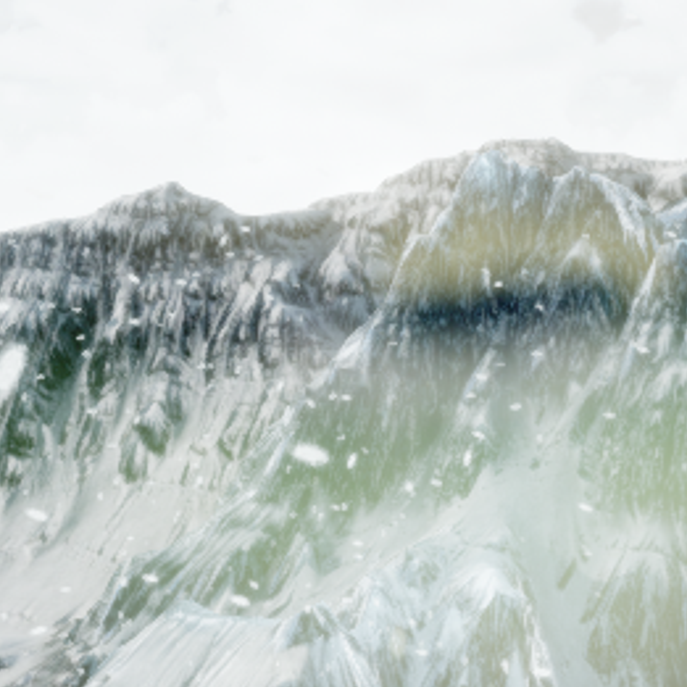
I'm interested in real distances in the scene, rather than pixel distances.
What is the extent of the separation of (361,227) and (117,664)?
9.66 m

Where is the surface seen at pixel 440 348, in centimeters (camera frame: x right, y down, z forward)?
(119, 6, 991)

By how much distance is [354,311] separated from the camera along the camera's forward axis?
13.3m

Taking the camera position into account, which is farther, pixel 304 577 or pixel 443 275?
pixel 443 275

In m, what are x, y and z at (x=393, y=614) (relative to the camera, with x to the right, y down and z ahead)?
(0.42, 2.02, 6.44)

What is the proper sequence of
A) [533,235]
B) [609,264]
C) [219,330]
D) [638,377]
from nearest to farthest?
[638,377]
[609,264]
[533,235]
[219,330]

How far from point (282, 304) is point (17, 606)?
206 inches

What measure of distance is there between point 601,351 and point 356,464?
3077mm

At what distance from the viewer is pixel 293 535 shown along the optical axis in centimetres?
856

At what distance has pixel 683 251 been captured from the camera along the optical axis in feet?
31.0

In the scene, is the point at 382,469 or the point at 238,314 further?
the point at 238,314

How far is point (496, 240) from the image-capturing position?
10.9 meters

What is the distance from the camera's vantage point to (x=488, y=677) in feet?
19.3

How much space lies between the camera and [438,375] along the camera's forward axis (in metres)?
9.68

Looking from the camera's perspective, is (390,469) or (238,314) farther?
(238,314)

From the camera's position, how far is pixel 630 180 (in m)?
14.1

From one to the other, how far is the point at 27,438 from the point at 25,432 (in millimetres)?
84

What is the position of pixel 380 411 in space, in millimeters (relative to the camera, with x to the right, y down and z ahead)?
(459, 740, 9356)

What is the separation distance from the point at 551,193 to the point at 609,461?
478 centimetres

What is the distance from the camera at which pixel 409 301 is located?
33.6 feet

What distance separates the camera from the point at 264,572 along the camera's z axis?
27.3 ft

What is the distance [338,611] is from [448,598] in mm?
867

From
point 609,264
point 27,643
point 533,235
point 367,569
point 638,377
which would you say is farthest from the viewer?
point 533,235
